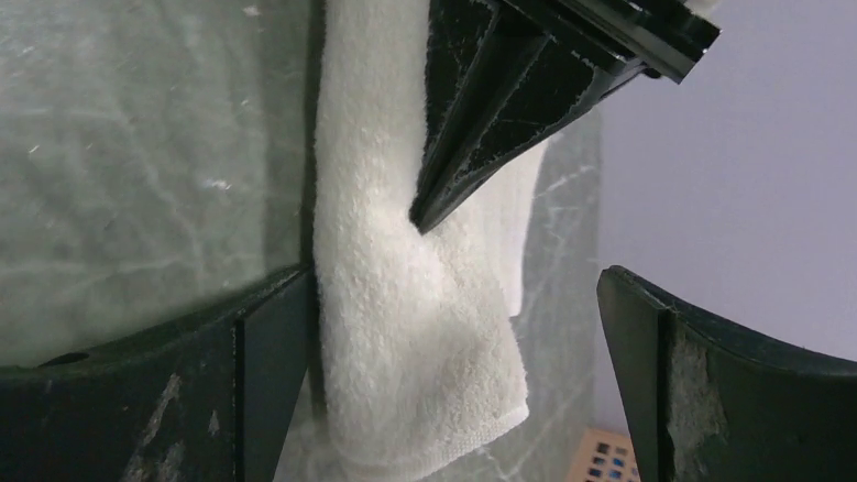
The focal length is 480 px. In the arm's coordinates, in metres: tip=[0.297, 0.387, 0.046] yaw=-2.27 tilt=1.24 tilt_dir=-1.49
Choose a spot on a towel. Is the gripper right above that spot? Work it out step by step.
Towel: pixel (426, 389)
Going straight down, the gripper lands at: (421, 270)
Gap right in the image ≈ -0.005 m
Gap up in the image ≈ -0.037 m
Image right, in the arm's axes = (cos(yaw), sin(yaw)) = (cos(-2.27), sin(-2.27)) = (-0.644, -0.765)
Image up, in the arm's axes = (-sin(yaw), cos(yaw)) = (0.765, -0.644)
Move = gap right · image right + gap up · image up = -0.005 · (-0.644, -0.765) + (-0.037) · (0.765, -0.644) = (-0.025, 0.028) m
Goal = tip + move = (0.297, 0.387) + (-0.025, 0.028) = (0.272, 0.415) m
Distance to move = √((-0.025)² + 0.028²) = 0.038 m
Lined up (within 0.02 m)? 0.038 ≥ 0.02, so no
